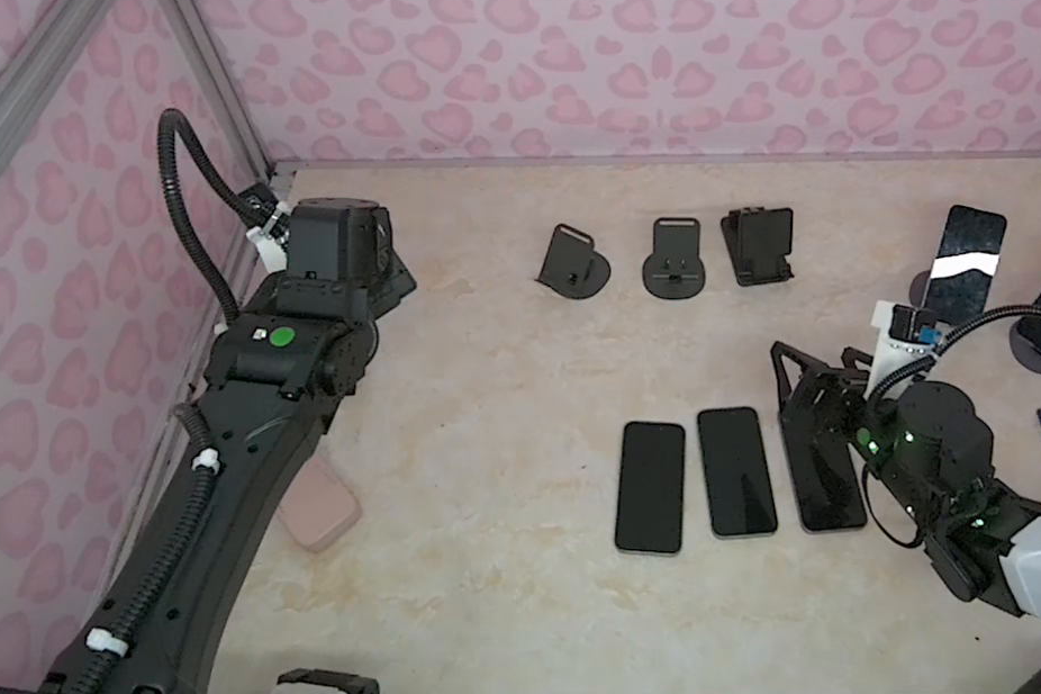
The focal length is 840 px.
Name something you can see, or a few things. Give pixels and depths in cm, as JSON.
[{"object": "round stand", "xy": [673, 270], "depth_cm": 105.5}, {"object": "round stand", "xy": [571, 264], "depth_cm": 104.9}, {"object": "black phone", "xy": [738, 466], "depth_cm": 92.9}, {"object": "black phone", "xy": [652, 487], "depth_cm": 91.2}, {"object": "round stand", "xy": [1033, 357], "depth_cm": 102.6}, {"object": "black phone", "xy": [966, 257], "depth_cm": 102.6}]
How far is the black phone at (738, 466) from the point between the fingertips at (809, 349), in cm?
17.0
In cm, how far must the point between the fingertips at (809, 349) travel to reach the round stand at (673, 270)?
24.8
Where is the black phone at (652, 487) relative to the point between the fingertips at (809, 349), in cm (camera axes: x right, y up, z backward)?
-15.7, -15.8, -5.9
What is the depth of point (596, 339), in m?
1.036
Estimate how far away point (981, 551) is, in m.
0.629
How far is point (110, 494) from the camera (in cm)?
92.0
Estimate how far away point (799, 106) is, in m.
1.199
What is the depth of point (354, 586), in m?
0.855
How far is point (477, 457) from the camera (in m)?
0.944
